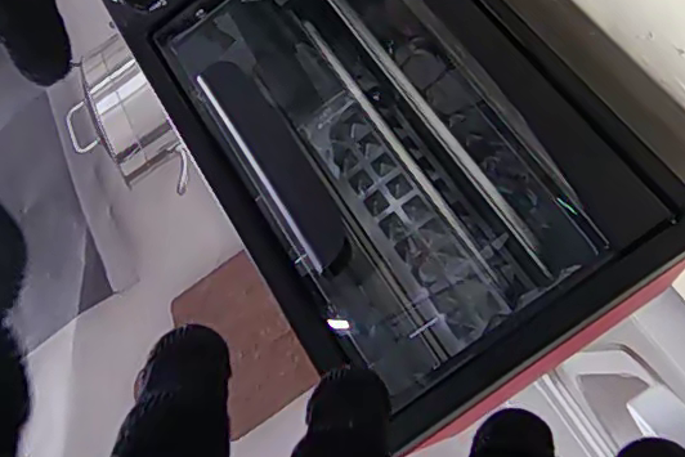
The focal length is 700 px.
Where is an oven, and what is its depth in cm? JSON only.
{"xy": [461, 214], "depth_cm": 31.3}
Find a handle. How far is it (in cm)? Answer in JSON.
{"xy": [255, 124], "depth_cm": 34.8}
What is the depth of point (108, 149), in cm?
76.6
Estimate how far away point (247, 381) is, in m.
0.638
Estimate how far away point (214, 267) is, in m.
0.680
